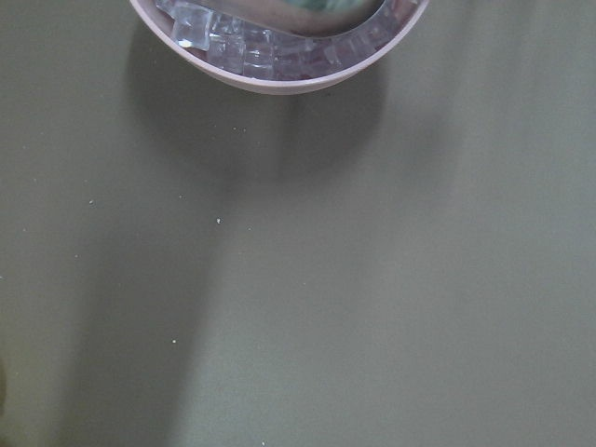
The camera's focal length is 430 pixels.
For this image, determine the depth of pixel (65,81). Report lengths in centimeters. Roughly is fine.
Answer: Approximately 33 cm
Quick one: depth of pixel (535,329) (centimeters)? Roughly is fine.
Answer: Approximately 35 cm
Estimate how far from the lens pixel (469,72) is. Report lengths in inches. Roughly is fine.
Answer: Approximately 14 in
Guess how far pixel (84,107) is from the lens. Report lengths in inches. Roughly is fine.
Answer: Approximately 13 in
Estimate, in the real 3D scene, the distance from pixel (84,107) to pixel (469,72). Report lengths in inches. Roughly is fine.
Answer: Approximately 12 in
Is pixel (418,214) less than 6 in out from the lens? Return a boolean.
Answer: False
